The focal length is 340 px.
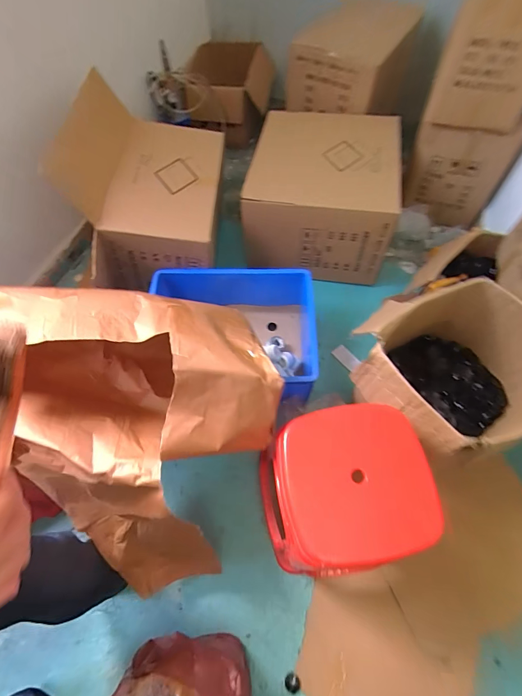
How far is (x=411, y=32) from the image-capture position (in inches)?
44.62

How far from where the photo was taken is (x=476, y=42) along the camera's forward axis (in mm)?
921

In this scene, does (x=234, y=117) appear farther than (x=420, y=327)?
Yes

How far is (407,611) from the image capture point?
87.0 cm

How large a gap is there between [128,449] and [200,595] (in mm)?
534

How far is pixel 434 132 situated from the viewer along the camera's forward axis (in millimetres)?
1118

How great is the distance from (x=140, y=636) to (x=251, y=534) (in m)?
0.362

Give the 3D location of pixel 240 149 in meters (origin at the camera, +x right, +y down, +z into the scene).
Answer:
(-0.115, -1.116, 1.881)

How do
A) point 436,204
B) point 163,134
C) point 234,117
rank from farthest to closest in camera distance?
point 234,117 → point 436,204 → point 163,134

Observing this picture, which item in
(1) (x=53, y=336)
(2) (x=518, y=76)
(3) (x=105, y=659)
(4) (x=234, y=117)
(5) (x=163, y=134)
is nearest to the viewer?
(1) (x=53, y=336)

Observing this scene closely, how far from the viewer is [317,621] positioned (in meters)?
0.877

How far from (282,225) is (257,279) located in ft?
0.739

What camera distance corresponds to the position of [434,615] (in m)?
0.860

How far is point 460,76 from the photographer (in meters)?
0.989

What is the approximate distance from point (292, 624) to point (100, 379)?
0.803m

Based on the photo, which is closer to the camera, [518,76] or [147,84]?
[518,76]

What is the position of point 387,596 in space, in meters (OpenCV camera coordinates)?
(0.336, 0.660, 0.891)

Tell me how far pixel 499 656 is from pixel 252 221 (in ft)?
4.720

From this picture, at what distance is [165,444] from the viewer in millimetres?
643

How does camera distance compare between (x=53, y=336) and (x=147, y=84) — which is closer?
(x=53, y=336)

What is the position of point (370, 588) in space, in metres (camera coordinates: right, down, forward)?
(0.294, 0.645, 0.899)

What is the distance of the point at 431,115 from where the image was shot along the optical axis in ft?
3.571

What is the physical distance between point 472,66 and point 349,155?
0.394 m
